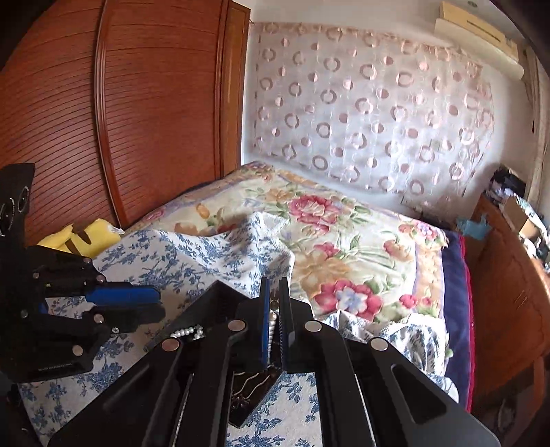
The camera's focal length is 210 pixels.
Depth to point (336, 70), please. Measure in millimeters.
It's roughly 1370 millimeters from the lens.

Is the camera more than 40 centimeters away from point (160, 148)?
yes

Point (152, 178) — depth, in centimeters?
Its depth is about 89.5 centimeters.

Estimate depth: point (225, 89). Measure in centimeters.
103.9 centimeters from the camera.

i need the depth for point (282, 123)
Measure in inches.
Depth: 74.4 inches.

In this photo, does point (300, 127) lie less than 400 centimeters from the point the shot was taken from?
yes

